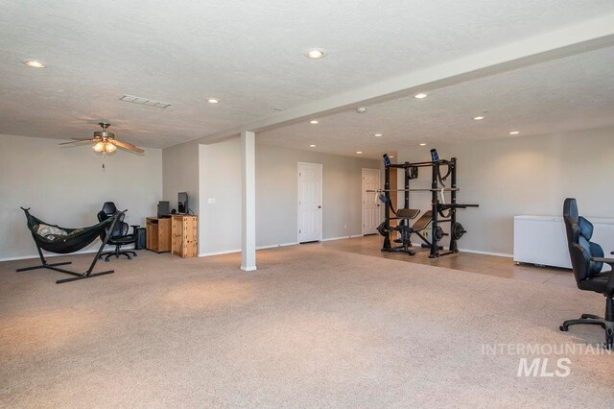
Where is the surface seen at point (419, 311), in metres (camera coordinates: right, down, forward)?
(1.20, 1.14, 3.72)

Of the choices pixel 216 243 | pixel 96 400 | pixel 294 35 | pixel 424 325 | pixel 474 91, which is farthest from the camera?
pixel 216 243

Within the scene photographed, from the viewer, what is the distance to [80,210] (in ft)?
24.1

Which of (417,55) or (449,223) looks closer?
(417,55)

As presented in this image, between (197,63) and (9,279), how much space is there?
4.55m

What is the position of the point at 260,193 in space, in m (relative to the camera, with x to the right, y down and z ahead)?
(-1.08, -0.26, 8.12)

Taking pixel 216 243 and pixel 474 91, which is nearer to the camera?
pixel 474 91

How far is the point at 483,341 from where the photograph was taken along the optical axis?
9.74 feet

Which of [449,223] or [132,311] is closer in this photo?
[132,311]

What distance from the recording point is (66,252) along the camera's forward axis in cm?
548

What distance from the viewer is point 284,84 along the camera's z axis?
12.1 ft

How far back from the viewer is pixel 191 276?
17.4 feet

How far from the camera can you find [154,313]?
3.68 metres

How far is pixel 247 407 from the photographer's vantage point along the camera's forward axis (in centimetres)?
205

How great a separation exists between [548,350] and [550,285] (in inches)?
95.6

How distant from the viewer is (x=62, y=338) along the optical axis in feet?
9.98

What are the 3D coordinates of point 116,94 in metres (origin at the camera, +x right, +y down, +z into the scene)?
(-2.23, -1.29, 4.09)

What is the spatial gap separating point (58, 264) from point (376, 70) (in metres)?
6.11

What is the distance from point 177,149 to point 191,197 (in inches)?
51.8

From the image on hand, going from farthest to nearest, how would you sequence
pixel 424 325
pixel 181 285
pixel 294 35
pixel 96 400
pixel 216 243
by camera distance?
1. pixel 216 243
2. pixel 181 285
3. pixel 424 325
4. pixel 294 35
5. pixel 96 400

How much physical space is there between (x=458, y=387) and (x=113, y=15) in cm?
332

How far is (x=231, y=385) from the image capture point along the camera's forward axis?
229 centimetres

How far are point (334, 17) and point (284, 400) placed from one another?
8.12 feet
